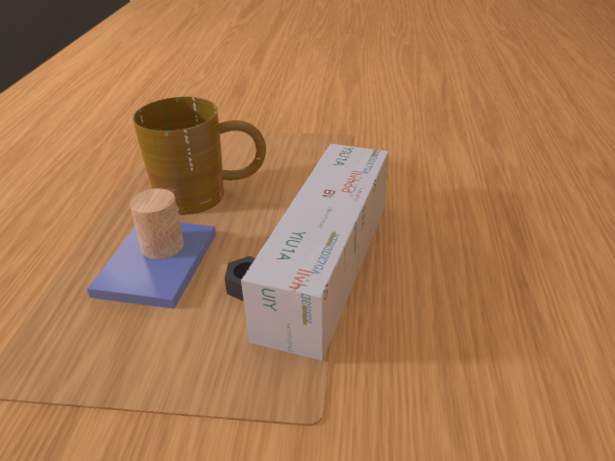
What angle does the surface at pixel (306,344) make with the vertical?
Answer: About 0 deg.
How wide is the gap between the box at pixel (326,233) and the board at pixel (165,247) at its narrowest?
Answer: About 6.9 cm.
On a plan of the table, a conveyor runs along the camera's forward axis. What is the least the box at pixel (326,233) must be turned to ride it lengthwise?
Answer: About 20 deg.
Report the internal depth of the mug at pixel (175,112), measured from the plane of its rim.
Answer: About 8.7 cm.
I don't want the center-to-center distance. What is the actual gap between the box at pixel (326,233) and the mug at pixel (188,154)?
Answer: About 6.2 cm.
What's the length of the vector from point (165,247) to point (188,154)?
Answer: About 9.0 cm.
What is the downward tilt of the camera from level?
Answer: About 36 deg.
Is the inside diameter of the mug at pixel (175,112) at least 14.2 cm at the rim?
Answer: No.
